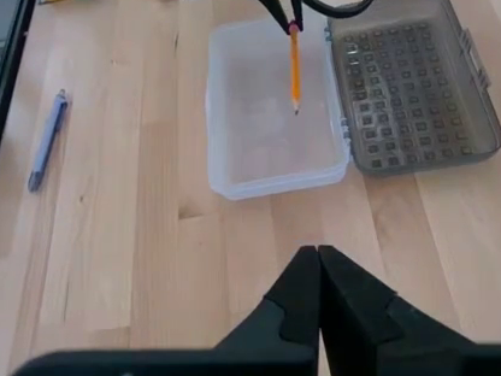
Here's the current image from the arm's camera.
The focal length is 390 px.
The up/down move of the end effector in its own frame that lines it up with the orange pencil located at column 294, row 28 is 7.9 centimetres up.
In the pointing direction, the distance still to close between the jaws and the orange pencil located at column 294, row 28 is 37.1 centimetres.
